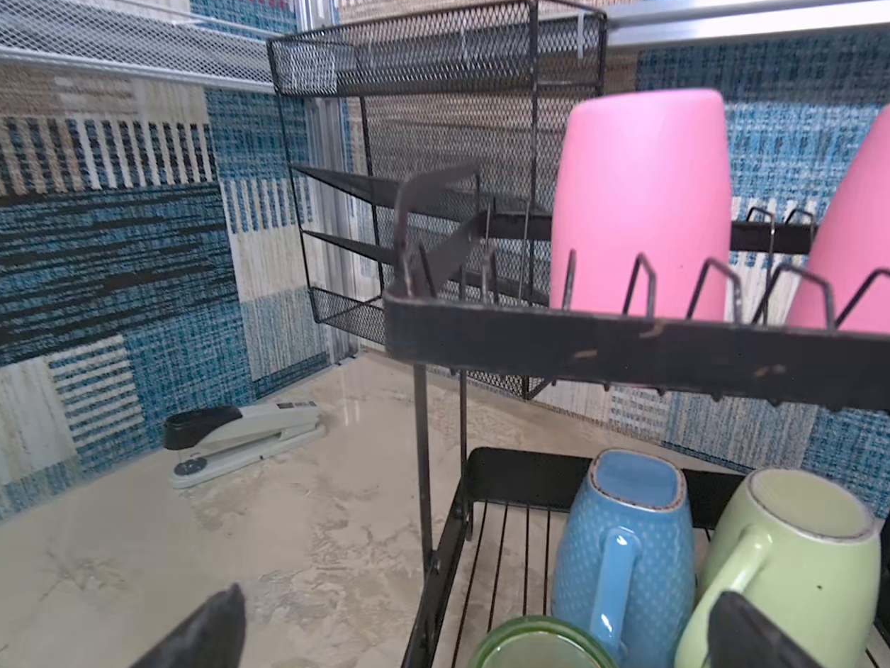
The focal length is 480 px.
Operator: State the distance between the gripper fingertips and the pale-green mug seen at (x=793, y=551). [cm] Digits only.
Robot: 20.8
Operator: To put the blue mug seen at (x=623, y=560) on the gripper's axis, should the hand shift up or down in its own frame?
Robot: down
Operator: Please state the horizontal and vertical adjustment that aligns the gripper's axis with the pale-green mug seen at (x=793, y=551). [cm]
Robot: right by 15.2 / down by 9.5
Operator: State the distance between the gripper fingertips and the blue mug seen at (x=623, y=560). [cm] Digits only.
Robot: 16.4
